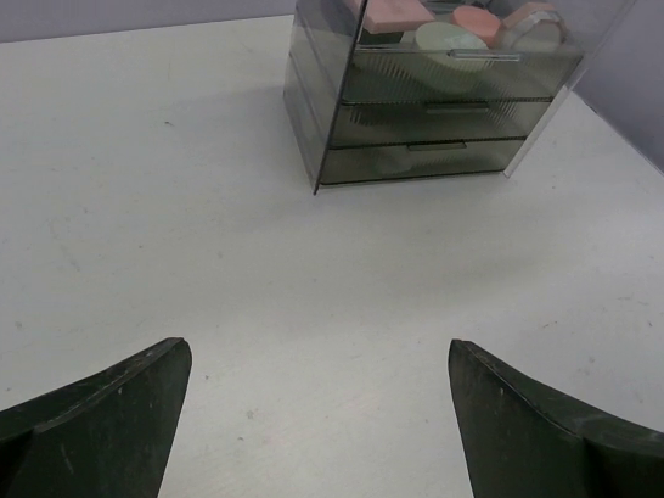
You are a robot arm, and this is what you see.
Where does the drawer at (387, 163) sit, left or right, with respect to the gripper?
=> right
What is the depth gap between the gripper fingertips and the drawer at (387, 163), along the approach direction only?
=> around 13.5 inches
